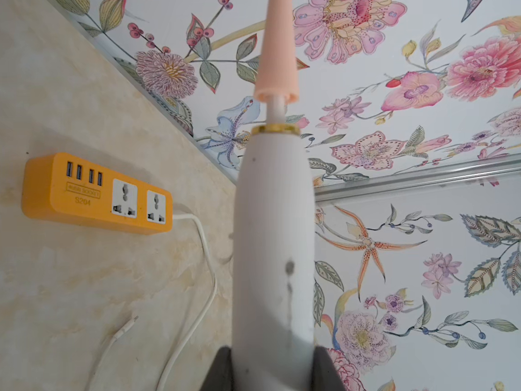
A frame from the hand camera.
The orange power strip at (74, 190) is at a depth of 26.0 cm.
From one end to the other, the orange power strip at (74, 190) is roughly 15.6 cm.
